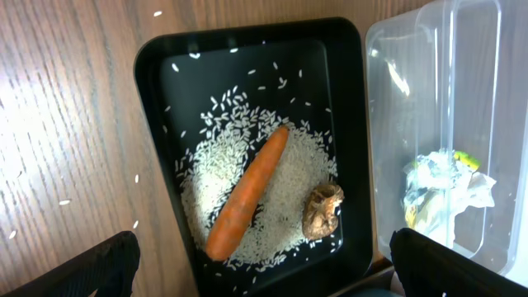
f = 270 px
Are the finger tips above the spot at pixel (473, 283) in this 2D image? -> yes
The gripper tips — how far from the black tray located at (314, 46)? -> 215 millimeters
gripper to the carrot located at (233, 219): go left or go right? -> left
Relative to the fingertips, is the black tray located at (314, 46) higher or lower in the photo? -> higher
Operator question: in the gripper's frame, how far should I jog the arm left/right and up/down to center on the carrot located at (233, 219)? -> left: 28 millimeters, then down: 87 millimeters
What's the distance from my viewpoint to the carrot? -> 235 millimeters
